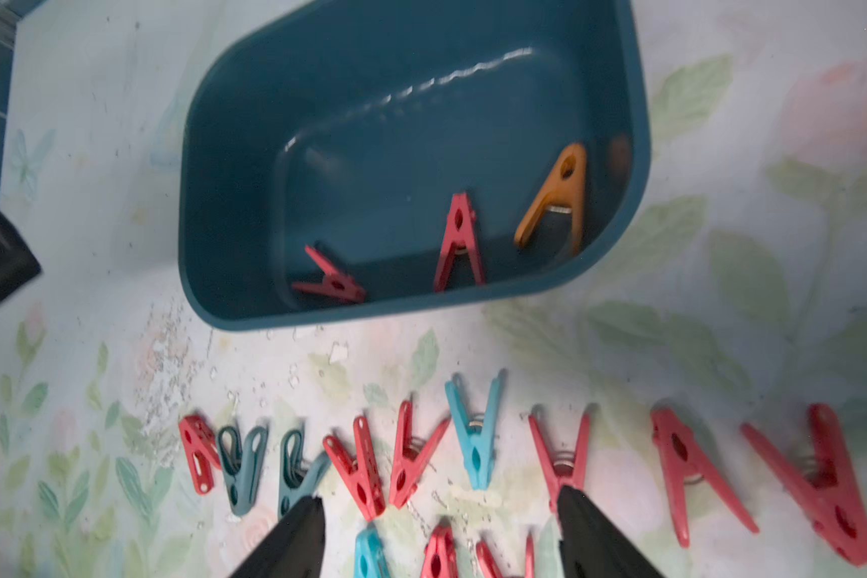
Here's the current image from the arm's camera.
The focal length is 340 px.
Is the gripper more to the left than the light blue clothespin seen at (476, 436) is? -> yep
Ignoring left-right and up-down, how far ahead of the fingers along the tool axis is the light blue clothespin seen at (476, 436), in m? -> 0.075 m
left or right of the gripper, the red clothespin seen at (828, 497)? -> right
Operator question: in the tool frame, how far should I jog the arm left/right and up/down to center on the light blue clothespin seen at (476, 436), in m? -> right: 0.023 m and down: 0.051 m
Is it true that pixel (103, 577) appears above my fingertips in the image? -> nope
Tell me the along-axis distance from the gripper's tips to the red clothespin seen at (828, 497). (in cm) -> 3.1 cm
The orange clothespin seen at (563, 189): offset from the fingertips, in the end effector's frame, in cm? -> right: 6.8 cm, up: 6.2 cm and forward: 12.6 cm
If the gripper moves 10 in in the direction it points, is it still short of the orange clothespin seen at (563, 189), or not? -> nope
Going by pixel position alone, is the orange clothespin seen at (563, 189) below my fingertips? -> nope
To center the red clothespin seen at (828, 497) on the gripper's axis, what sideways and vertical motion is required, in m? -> right: 0.162 m and down: 0.037 m
